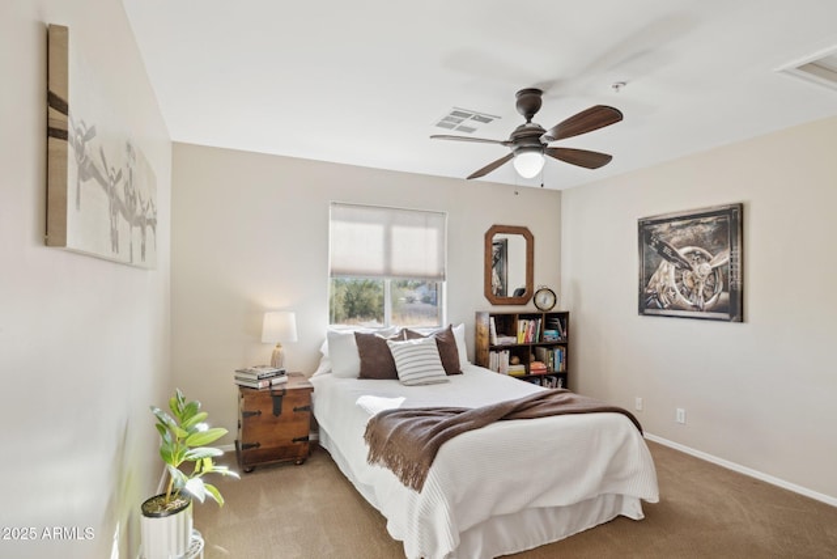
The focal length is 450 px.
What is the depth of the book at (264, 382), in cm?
337.9
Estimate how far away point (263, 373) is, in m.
3.40
